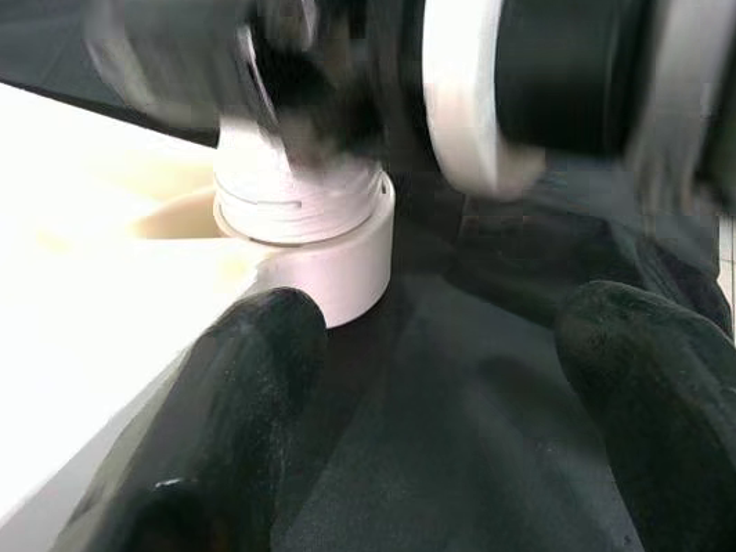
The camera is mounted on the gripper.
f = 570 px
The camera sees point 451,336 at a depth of 15.8 cm.
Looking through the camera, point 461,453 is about 13.1 cm away.
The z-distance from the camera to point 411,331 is 16.0 cm.
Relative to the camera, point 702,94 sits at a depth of 6.6 cm.
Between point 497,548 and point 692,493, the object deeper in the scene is point 497,548.
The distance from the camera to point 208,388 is 6.6 cm.
